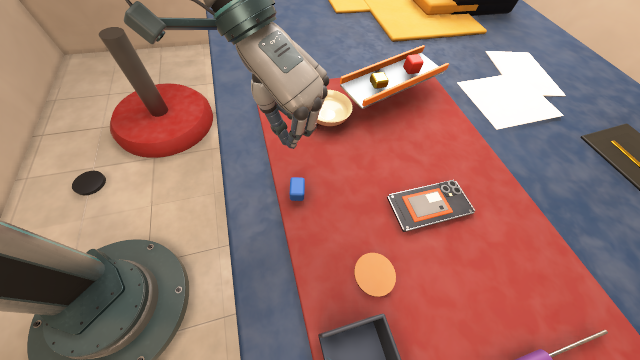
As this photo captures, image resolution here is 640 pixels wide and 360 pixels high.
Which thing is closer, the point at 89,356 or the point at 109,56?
the point at 89,356

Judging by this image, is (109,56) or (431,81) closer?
(431,81)

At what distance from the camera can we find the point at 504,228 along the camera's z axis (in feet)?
1.60

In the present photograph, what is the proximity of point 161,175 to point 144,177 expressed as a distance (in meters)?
0.08

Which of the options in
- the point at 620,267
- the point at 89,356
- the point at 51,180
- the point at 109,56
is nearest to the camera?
the point at 620,267

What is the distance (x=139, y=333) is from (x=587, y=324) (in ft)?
4.20

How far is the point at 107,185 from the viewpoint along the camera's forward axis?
1.30 meters

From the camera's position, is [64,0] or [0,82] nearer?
[0,82]

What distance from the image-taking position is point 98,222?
119.5 cm

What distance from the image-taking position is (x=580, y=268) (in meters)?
0.46

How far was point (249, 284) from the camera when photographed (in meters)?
0.41

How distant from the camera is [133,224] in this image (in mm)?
1203

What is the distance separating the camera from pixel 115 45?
1.10 meters

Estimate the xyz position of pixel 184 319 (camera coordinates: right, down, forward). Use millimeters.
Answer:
(-551, 567, 1016)

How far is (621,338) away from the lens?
40.0cm

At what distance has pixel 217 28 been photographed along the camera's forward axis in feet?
0.82

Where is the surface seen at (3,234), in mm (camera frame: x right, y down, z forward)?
(-788, 136, 622)

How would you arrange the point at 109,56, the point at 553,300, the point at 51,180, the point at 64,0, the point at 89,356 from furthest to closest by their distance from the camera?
the point at 109,56, the point at 64,0, the point at 51,180, the point at 89,356, the point at 553,300

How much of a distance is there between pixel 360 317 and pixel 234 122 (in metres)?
0.48

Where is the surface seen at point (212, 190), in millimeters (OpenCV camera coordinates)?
(-573, 56, 1331)

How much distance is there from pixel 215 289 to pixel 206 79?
143.5 centimetres

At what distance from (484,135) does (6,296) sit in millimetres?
1354

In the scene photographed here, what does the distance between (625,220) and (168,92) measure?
6.580ft
